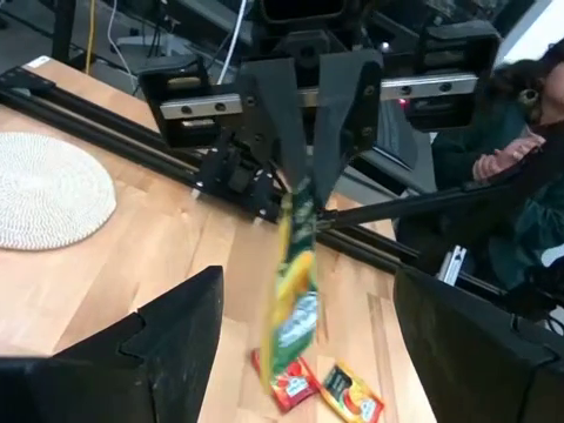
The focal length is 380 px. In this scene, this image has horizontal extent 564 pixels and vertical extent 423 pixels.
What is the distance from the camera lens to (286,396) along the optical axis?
0.42m

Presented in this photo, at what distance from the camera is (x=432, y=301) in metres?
0.08

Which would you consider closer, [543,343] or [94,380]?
[94,380]

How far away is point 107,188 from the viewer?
50.1 centimetres

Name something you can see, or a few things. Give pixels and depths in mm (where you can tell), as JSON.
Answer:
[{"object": "round pale woven mat", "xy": [19, 189], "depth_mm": 433}, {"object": "sachet", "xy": [295, 288], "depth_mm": 134}, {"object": "person", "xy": [559, 215]}]

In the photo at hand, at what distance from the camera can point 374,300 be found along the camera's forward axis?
614 mm

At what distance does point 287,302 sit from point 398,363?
47.7cm

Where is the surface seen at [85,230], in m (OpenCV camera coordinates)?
(-0.234, 0.023, 0.441)

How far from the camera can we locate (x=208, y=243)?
0.53 m

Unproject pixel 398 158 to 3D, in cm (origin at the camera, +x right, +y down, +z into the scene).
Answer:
(26.3, -12.1, 87.5)

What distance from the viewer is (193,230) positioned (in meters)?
0.53

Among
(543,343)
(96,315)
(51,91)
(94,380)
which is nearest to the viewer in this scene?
(94,380)

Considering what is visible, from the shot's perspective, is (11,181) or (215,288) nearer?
(215,288)

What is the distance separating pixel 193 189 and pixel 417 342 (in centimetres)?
53.6

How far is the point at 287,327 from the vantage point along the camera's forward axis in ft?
0.44

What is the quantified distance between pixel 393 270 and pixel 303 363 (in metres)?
0.29

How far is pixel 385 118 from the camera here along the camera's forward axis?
0.99 metres

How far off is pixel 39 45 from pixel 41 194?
211.1 cm
